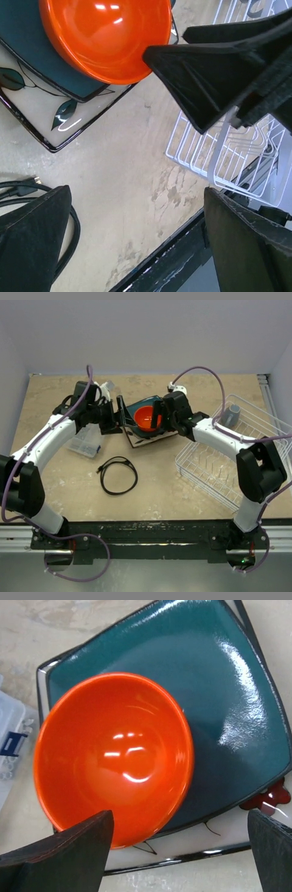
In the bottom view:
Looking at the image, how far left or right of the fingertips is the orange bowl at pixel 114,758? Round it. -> Left by 5 centimetres
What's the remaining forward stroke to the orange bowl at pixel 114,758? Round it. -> Roughly 6 centimetres
